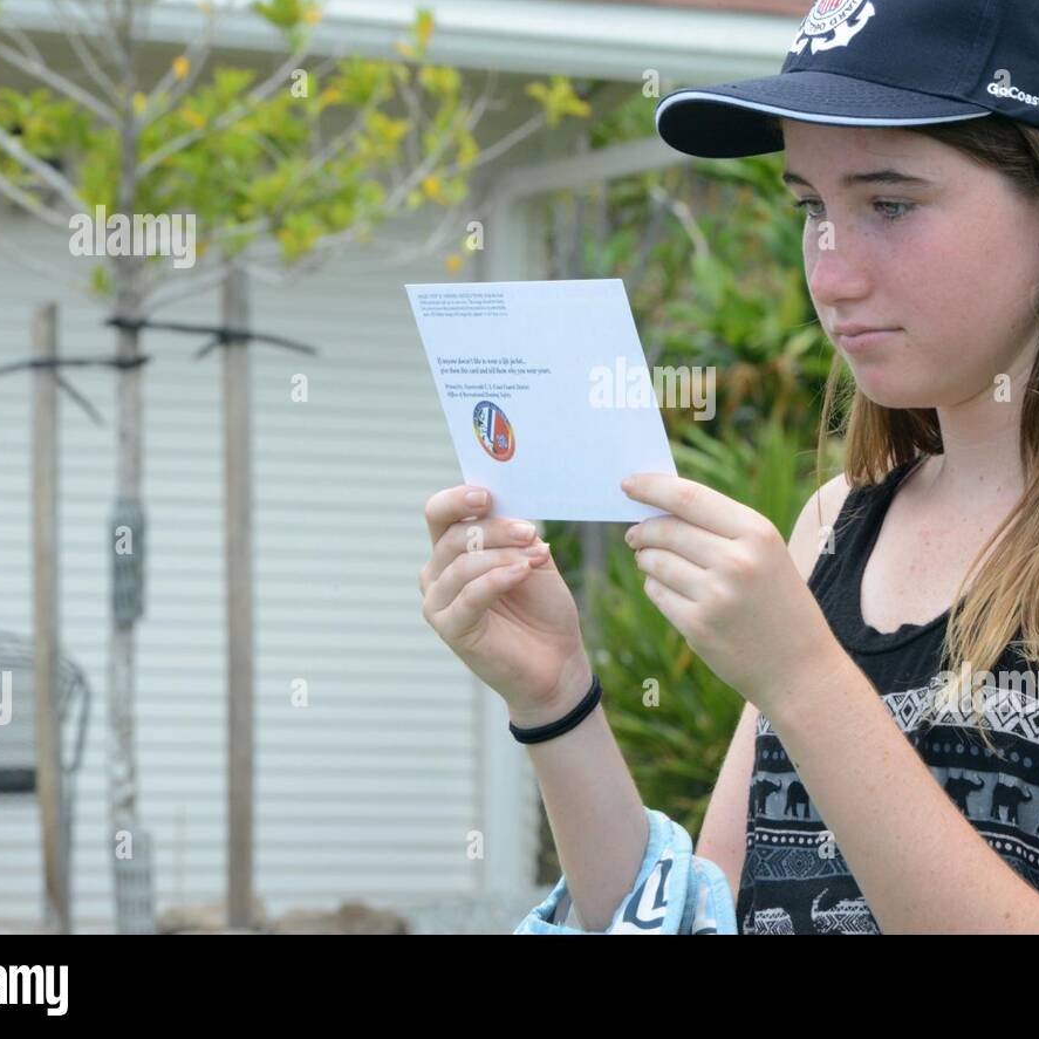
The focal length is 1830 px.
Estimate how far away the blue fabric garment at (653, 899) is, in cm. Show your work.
Edges: (515, 928), (737, 927)
Real size ≈ 23.8 cm
Size in the image = √((737 - 515)² + (928 - 927)²) = 222 px
Depth = focal length × real size / size in the image = 1830 × 23.8 / 222 = 196.2 cm
